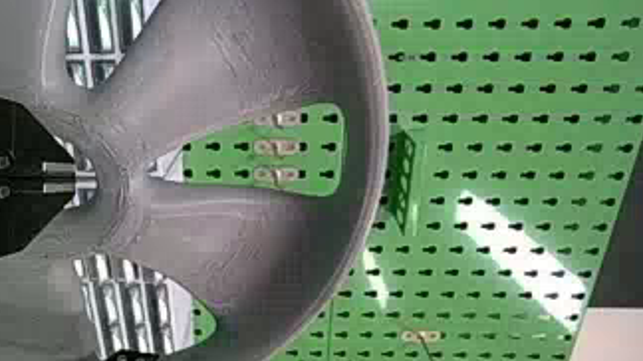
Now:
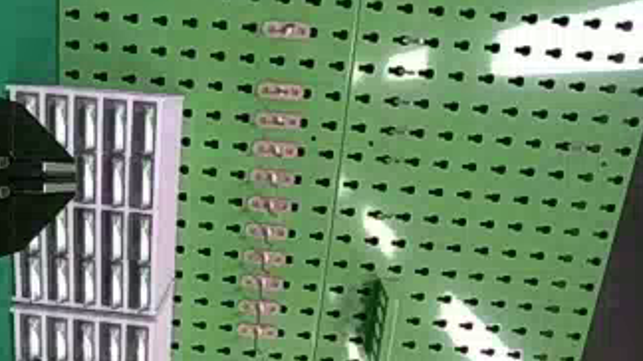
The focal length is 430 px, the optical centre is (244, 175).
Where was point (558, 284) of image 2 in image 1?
[585, 176]
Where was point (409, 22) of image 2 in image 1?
out of view
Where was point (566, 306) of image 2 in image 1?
[592, 197]
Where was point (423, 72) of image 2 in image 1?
out of view
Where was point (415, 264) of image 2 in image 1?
[434, 168]
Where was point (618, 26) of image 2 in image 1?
out of view
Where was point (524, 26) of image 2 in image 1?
out of view
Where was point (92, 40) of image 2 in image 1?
out of view
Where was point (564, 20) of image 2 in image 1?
out of view
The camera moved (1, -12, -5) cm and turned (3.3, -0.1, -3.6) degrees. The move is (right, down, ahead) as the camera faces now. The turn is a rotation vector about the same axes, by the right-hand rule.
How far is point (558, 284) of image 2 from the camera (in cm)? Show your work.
Match in image 1: (585, 176)
Lens distortion: small
Without the rotation = (585, 176) rotated by (-3.3, 0.1, 3.6) degrees = (586, 222)
Disparity in y = 222 - 284 = -62 px
Pixels from centre = 222 - 175 = 47 px
Depth = (focal length × move down - pixels from centre × move ahead) / disparity = (430 × (-12) - 47 × (-5)) / (-62) = (-5160 - (-235)) / (-62) = -4925 / (-62) = 79.4 cm
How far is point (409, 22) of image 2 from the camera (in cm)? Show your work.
Match in image 1: out of view, so can't triangulate
Estimated depth ≈ 69.1 cm
